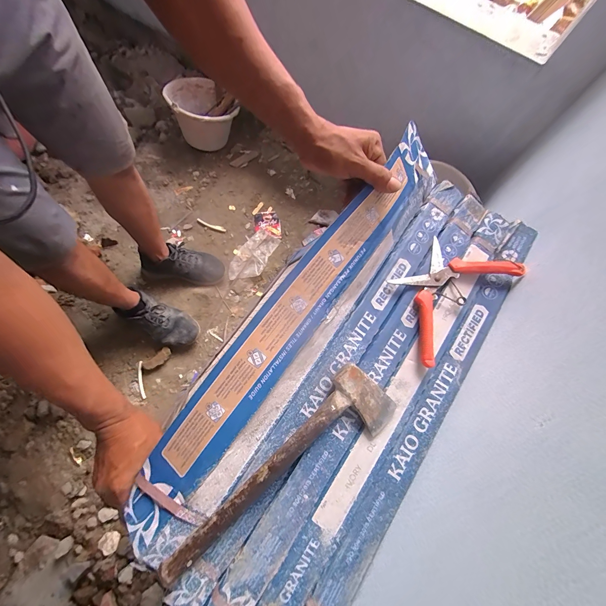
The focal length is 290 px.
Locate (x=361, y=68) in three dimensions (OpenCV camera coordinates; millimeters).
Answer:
(165, -663, 816)

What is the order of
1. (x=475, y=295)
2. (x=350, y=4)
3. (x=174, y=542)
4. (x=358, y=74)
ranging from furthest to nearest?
(x=358, y=74) → (x=350, y=4) → (x=475, y=295) → (x=174, y=542)

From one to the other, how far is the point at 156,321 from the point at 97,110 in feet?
1.67

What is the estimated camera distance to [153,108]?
1.17m

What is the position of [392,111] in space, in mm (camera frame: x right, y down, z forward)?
(261, -560, 845)

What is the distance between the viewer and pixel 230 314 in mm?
944

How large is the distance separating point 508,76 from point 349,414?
0.85 m

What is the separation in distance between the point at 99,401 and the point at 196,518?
0.554 ft

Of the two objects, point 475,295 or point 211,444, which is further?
point 475,295

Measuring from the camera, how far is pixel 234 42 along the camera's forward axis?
30.5 cm

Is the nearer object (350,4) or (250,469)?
(250,469)

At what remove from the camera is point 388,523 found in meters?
0.31

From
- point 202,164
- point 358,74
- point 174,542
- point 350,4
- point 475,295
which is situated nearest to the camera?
point 174,542

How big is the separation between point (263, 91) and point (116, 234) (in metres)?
0.86

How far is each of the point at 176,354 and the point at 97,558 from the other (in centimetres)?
52.5

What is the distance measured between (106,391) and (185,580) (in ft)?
0.69

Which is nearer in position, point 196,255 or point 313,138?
point 313,138

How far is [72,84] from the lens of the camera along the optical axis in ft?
1.45

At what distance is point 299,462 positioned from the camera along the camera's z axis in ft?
1.05

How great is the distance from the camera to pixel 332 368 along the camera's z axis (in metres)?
0.35

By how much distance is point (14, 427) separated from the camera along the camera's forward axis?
2.671ft

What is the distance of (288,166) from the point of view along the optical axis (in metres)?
1.12

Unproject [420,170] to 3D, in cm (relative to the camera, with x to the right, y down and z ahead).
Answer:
(16.6, -18.7, 40.9)
